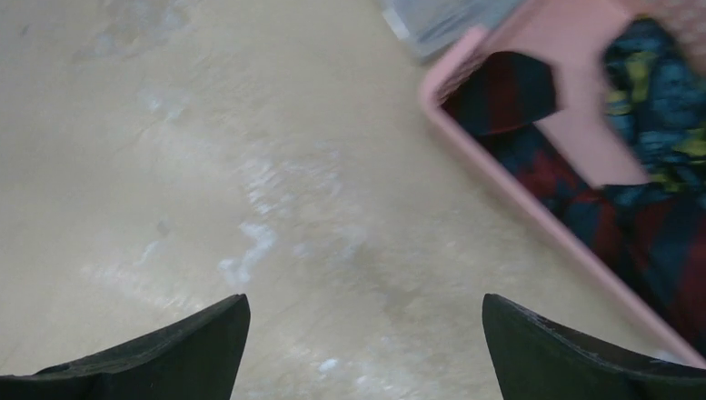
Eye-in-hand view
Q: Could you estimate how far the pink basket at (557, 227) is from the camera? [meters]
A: 0.243 m
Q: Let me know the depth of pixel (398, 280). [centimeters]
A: 33.4 cm
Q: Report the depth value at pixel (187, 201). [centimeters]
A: 35.6 cm
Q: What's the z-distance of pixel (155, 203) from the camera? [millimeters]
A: 359 mm
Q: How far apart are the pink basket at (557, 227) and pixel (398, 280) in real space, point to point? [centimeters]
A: 13.8 cm
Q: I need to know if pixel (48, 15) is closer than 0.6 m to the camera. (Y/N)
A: Y
